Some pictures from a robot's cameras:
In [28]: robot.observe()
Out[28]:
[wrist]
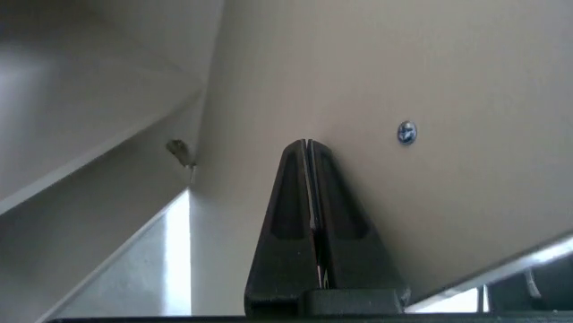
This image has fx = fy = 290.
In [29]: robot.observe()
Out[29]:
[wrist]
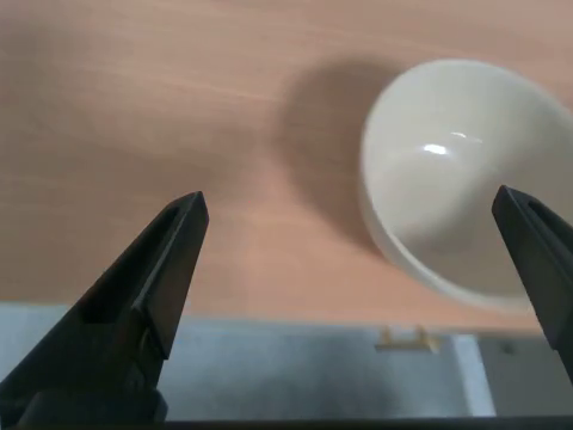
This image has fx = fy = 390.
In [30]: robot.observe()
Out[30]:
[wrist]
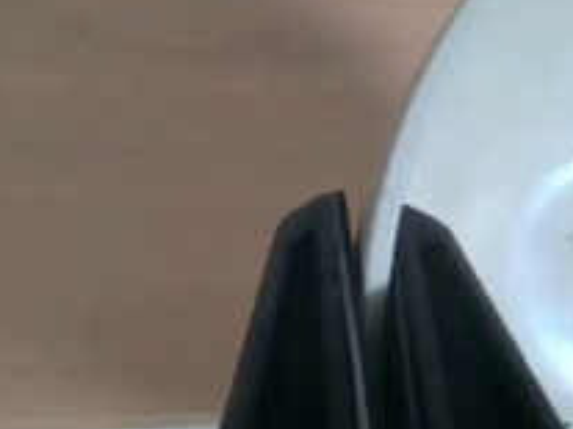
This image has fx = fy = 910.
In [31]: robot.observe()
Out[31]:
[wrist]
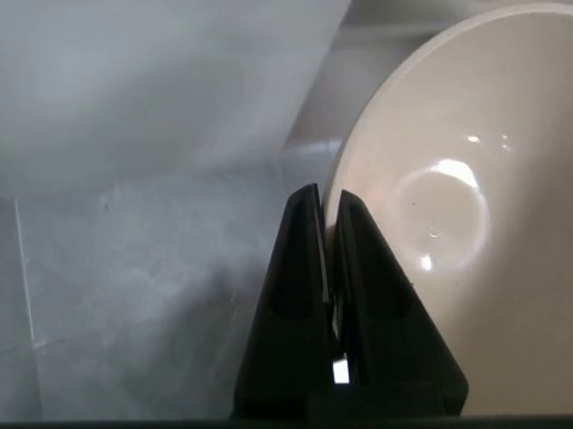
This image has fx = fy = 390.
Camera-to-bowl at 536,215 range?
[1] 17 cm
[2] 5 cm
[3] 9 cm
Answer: [1] 17 cm
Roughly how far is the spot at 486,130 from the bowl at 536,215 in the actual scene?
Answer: 4 cm.
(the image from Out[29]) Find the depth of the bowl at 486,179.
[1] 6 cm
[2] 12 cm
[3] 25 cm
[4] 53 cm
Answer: [3] 25 cm
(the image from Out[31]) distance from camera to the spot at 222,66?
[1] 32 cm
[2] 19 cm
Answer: [1] 32 cm
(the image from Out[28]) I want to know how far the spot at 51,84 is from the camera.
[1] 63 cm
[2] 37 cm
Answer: [2] 37 cm
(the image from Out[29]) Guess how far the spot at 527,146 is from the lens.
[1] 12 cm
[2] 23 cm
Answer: [2] 23 cm
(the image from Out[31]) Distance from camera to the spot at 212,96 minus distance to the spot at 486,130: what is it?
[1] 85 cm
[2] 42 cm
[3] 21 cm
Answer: [3] 21 cm
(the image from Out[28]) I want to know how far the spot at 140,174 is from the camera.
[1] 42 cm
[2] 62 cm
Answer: [2] 62 cm
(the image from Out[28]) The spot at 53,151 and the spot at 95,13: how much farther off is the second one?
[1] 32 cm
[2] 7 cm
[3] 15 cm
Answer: [3] 15 cm
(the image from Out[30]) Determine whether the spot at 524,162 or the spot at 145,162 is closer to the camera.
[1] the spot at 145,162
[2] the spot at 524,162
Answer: [2] the spot at 524,162
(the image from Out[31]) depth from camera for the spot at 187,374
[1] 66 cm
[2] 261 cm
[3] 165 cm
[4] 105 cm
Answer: [1] 66 cm
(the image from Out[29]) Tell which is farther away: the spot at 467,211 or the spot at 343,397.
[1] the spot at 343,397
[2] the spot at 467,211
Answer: [1] the spot at 343,397
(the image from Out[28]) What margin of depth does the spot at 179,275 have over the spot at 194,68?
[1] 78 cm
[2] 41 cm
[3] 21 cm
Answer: [3] 21 cm
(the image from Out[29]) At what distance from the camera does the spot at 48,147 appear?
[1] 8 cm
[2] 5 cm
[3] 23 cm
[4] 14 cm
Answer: [3] 23 cm
